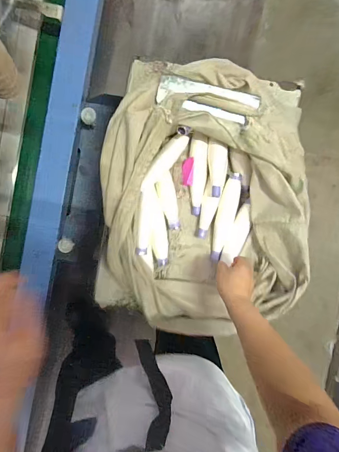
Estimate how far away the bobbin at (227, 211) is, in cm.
69.0
